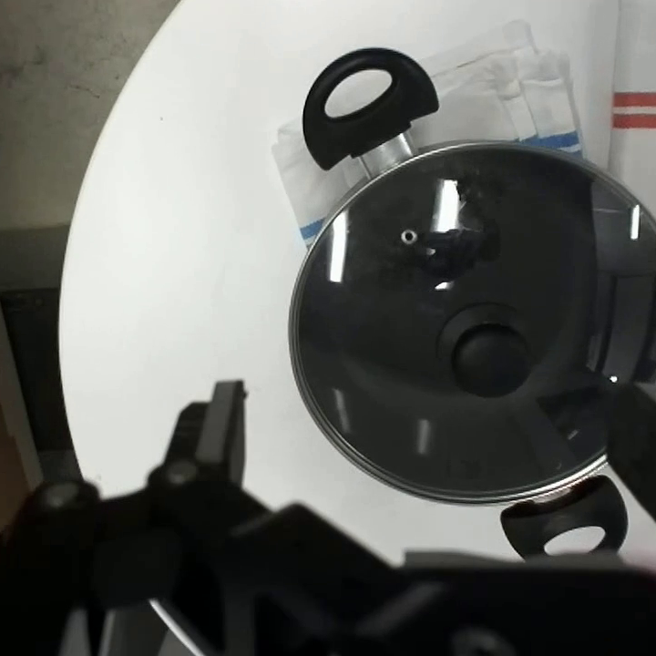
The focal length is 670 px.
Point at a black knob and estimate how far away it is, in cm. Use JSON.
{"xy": [490, 353], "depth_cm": 37.9}
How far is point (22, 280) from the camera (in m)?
0.92
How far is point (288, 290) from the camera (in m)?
0.57
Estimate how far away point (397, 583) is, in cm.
8.6
